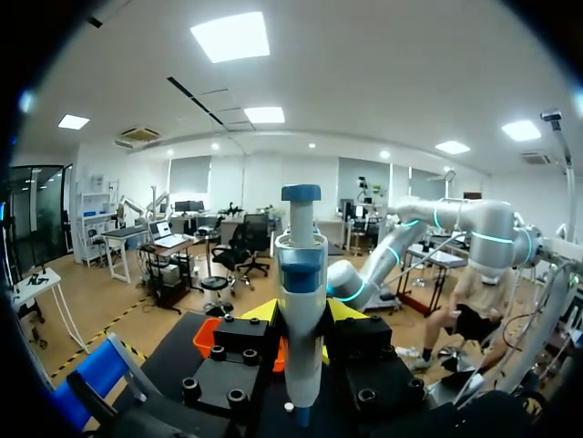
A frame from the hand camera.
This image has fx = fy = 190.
Which sits in front relative to the camera, the point at (325,141) or the point at (417,84)? The point at (417,84)
How far from the camera would you say the point at (172,198) is? (Unit: m) Roughly is fine. About 5.1 meters
Compute the depth of the point at (180,186) in camera coordinates. (Unit: m) Roughly is fine. About 5.1 meters
